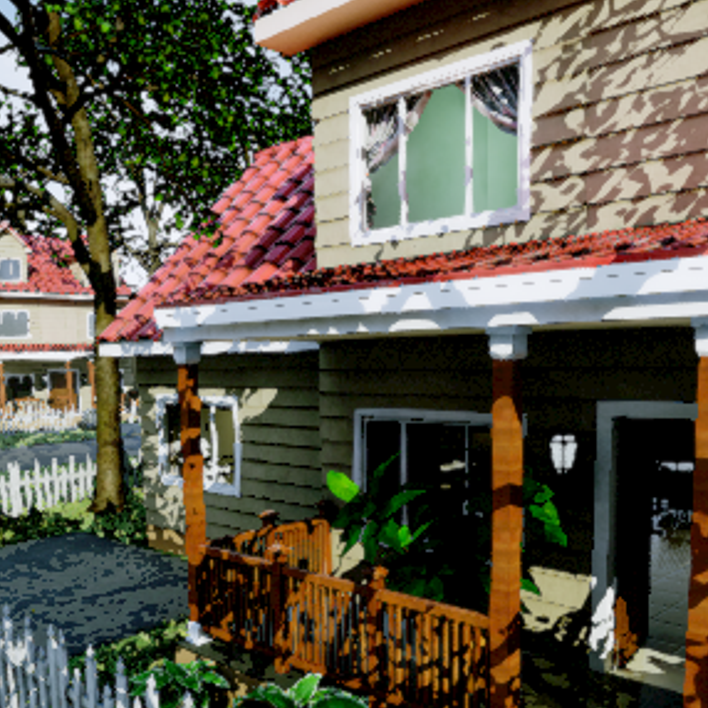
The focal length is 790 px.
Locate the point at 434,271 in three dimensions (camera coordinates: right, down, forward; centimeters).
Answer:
(52, -50, 534)

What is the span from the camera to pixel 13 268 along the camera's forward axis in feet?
125

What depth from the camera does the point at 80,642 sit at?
813 cm

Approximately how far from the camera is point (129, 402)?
132 feet

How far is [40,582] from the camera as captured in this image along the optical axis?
10.4 metres

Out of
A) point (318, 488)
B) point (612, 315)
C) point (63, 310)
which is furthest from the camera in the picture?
point (63, 310)

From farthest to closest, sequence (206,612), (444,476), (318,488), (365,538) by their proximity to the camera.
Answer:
(444,476), (318,488), (206,612), (365,538)

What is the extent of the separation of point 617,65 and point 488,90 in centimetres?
123

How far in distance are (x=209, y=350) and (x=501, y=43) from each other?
207 inches

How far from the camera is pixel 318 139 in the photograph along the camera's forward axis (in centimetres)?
847

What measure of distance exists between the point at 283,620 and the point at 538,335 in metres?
3.18

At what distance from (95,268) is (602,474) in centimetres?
1127

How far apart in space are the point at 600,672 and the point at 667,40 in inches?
189

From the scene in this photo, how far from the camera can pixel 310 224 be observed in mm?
11337

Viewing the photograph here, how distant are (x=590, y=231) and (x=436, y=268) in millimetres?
1686

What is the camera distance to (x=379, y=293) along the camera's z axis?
525 centimetres

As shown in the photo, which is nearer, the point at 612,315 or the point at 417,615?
the point at 612,315

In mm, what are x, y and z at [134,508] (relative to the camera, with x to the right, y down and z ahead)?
(-4218, 3017, 14759)

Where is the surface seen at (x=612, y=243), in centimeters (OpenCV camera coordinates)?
(158, -64, 511)

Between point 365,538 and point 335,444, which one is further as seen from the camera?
point 335,444

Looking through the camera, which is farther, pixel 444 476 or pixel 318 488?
pixel 444 476

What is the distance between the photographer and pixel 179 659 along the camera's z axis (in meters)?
7.00

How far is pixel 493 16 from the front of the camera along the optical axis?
23.2 ft
